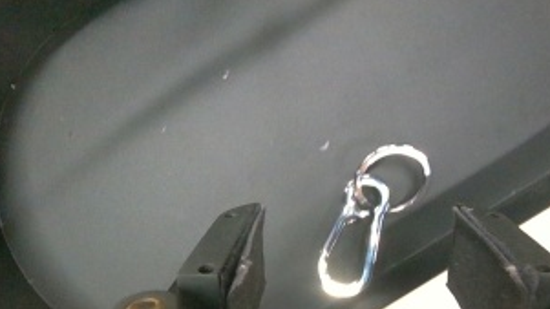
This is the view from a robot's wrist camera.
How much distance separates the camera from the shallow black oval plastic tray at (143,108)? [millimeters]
158 mm
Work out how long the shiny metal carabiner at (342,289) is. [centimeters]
4.9 cm
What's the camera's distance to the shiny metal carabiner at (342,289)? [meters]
0.162 m
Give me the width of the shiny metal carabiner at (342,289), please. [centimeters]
1.9 cm
